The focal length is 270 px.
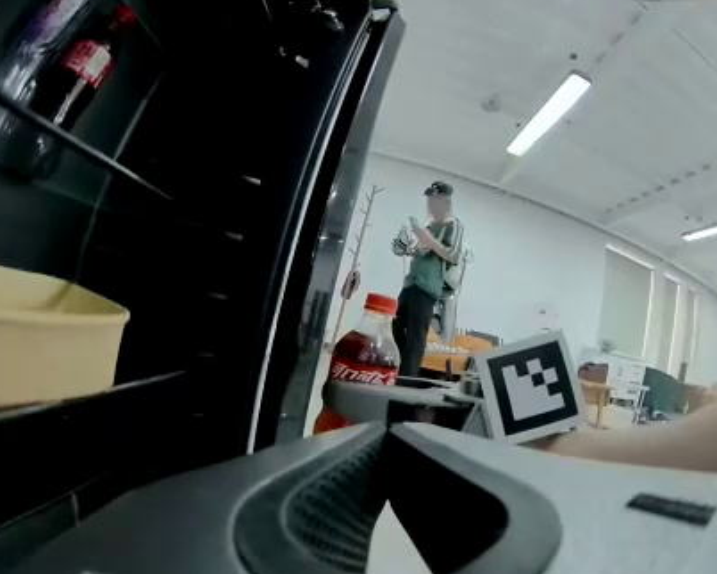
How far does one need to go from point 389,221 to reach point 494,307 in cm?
184.5

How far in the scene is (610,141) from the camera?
2.003 metres

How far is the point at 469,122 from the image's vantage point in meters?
2.663

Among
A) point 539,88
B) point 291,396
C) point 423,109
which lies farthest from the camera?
point 423,109

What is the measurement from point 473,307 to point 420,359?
1.767 meters

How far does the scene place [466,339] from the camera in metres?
3.131

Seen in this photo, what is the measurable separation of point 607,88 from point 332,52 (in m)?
2.891

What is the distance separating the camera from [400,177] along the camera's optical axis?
3565 millimetres

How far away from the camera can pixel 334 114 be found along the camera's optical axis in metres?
0.325

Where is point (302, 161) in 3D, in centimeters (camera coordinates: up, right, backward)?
(15.3, -7.0, -31.0)

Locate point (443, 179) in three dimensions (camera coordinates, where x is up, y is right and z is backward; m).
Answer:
(1.549, 1.181, -3.555)

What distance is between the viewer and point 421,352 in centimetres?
198.5

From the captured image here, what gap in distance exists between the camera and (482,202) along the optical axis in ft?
11.525

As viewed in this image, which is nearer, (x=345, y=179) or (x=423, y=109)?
(x=345, y=179)

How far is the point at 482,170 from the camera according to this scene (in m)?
3.431

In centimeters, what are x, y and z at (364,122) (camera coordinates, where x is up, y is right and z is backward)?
(22.9, 0.5, -34.1)

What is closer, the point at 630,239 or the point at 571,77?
the point at 571,77

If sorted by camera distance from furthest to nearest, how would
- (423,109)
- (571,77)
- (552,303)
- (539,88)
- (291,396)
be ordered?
(552,303) > (423,109) > (539,88) > (571,77) > (291,396)

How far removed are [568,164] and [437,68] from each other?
207.8 cm

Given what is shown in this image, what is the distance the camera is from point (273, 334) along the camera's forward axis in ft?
0.976

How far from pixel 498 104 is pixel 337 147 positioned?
2506mm

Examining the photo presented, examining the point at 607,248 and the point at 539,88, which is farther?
the point at 607,248

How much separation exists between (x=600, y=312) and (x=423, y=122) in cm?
397.8
